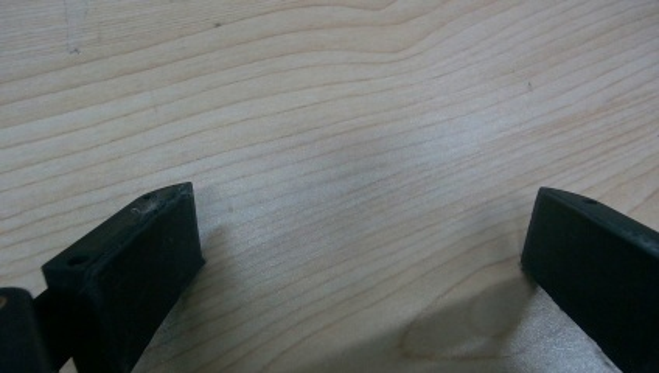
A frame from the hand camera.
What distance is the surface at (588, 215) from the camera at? 0.067 m
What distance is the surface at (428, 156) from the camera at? 0.110 m
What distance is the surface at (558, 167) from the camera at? 0.108 m
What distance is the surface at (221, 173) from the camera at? 0.107 m
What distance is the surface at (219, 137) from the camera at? 0.112 m
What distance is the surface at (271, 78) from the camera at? 0.123 m
